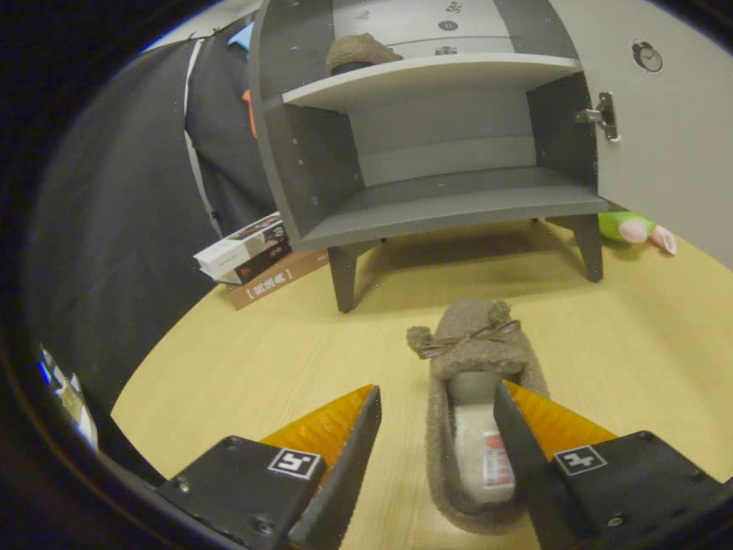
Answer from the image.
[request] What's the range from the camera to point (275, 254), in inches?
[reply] 22.8
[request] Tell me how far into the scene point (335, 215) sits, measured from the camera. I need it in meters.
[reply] 0.378
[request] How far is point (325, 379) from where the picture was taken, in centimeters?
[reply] 29.6
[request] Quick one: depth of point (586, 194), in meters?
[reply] 0.232
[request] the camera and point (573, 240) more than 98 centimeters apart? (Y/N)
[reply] N
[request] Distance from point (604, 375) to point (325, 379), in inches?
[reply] 11.4
